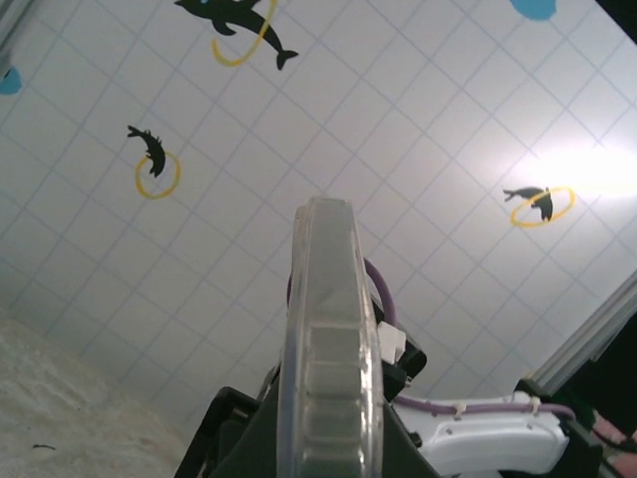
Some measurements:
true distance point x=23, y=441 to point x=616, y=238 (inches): 36.7
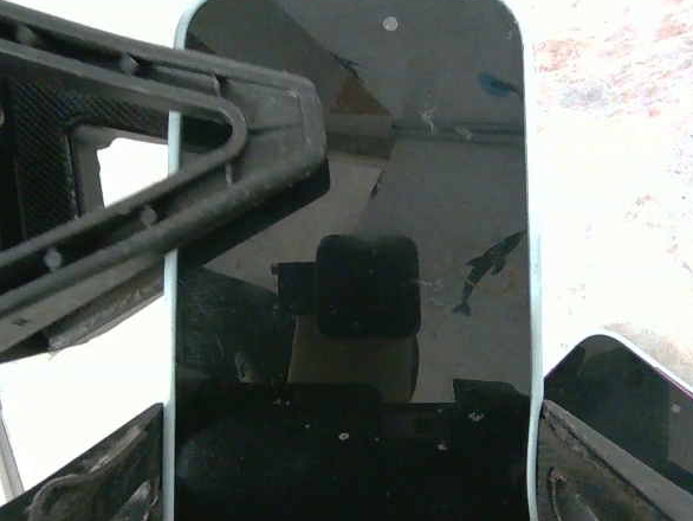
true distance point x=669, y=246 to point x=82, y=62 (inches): 9.3
